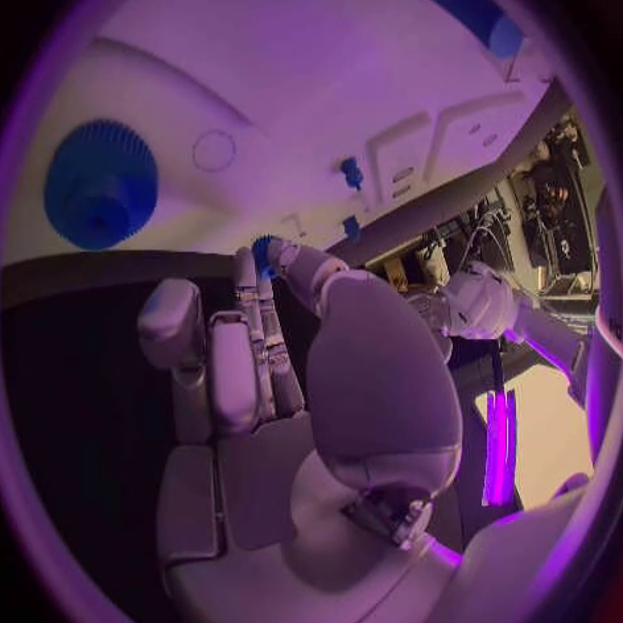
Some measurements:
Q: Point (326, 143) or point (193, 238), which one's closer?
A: Point (326, 143).
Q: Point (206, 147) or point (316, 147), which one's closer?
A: Point (206, 147).
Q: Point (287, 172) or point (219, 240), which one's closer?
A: Point (287, 172).
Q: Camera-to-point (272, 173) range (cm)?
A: 10.8 cm.
